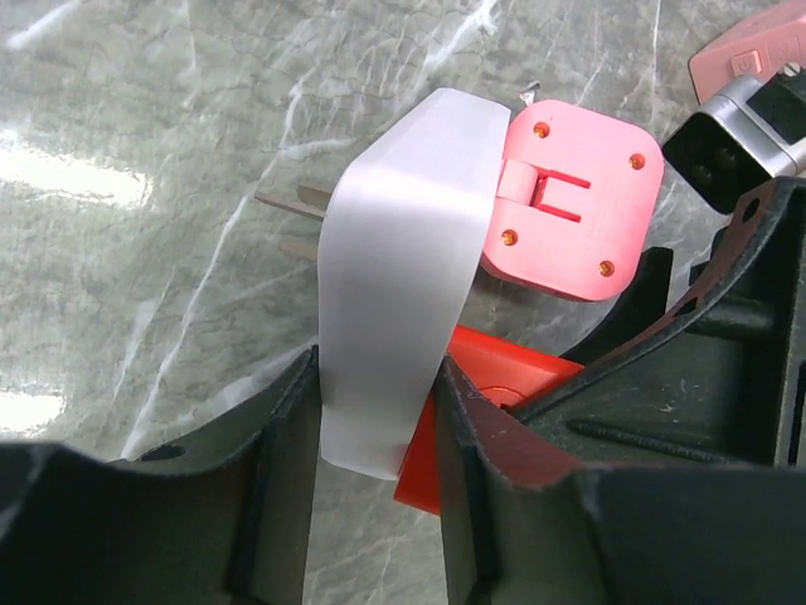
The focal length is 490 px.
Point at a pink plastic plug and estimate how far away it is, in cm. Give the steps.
Pixel: (581, 170)
Edge pixels: (547, 290), (596, 113)
Apparent size = √((596 - 547)² + (290 - 113)²) = 184 px
Actual size ≈ 6.2 cm
Depth = focal length · actual size / apparent size = 490 · 6.2 / 184 = 16.5 cm
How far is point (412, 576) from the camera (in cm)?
23.2
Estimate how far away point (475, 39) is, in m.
0.215
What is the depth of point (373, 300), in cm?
10.7
